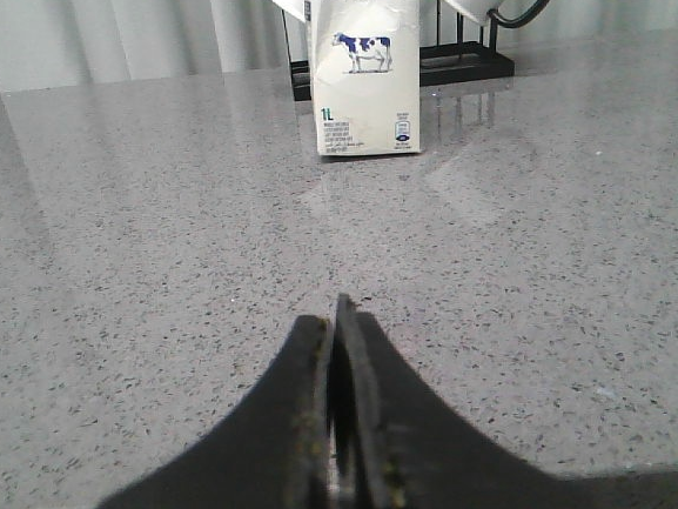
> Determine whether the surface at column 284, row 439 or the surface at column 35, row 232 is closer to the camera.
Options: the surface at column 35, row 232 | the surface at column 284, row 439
the surface at column 284, row 439
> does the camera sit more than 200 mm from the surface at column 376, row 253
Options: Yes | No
Yes
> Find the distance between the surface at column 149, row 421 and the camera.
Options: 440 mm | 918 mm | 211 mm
211 mm
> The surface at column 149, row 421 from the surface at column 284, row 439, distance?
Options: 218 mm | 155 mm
155 mm
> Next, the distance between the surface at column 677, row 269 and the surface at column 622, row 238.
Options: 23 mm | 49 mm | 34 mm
34 mm
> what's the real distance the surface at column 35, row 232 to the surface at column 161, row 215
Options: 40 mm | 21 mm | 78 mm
78 mm
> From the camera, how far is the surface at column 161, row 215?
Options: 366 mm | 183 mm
366 mm
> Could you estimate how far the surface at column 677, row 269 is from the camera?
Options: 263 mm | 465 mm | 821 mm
263 mm
